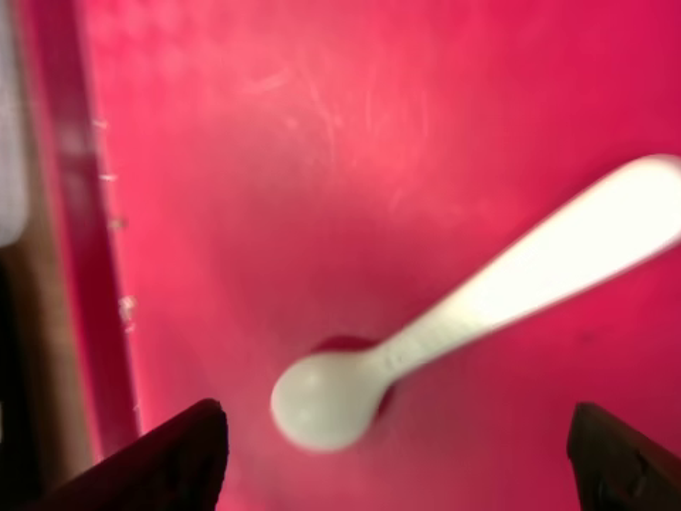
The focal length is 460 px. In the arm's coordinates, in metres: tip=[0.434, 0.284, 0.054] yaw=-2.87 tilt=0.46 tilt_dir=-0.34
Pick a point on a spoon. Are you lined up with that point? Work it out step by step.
Spoon: at (487, 307)
Spot straight below the gripper: (460, 341)
Offset right in the picture ≈ 0.009 m
Offset up in the picture ≈ 0.012 m
Picture right, in the arm's axes = (cos(yaw), sin(yaw)) = (cos(-2.87), sin(-2.87)) = (-0.963, -0.268)
Picture up, in the arm's axes = (-sin(yaw), cos(yaw)) = (0.268, -0.963)
Move = offset right · picture right + offset up · picture up = 0.009 · (-0.963, -0.268) + 0.012 · (0.268, -0.963) = (-0.005, -0.014) m
Goal = tip + move = (0.434, 0.284) + (-0.005, -0.014) = (0.429, 0.270) m
Distance to move = √((-0.005)² + (-0.014)²) = 0.015 m
Lined up (within 0.02 m)? 0.015 < 0.02, so yes
